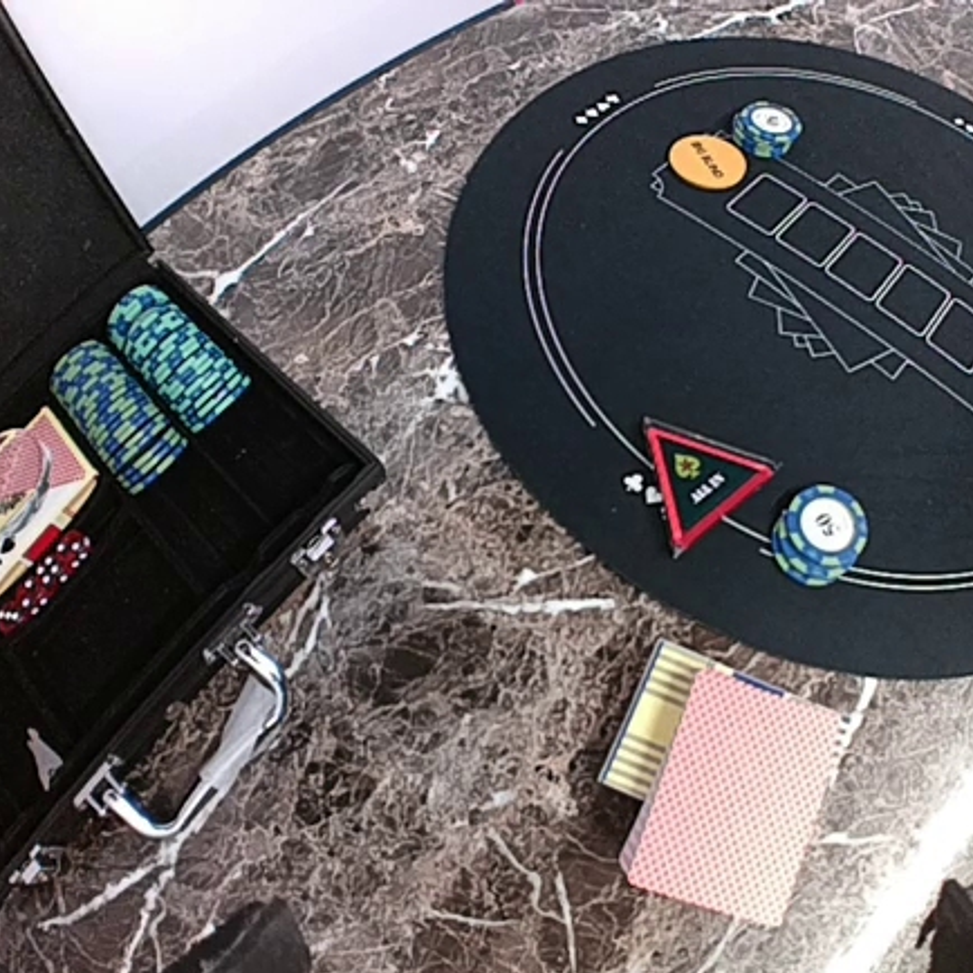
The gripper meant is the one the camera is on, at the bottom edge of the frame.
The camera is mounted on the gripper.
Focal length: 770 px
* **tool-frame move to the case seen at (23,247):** 309 mm left, 104 mm up and 279 mm forward.
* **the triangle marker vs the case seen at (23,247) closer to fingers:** The triangle marker.
